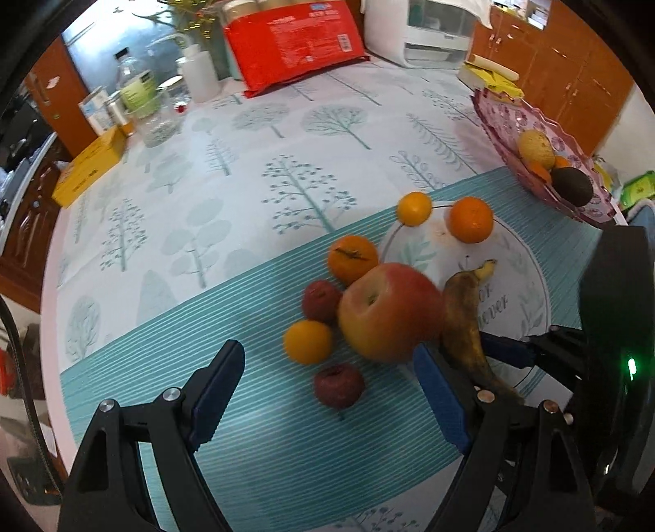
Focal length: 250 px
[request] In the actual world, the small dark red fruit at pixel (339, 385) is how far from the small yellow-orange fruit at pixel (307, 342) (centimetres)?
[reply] Around 3.5 cm.
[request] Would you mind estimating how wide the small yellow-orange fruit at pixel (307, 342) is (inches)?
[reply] 1.3 in wide.
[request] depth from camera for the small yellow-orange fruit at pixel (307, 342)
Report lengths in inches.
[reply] Roughly 6.4 in.
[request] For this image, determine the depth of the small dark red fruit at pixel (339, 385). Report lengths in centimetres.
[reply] It's 15.1 cm away.
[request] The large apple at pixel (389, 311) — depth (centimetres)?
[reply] The large apple at pixel (389, 311) sits about 13.7 cm away.
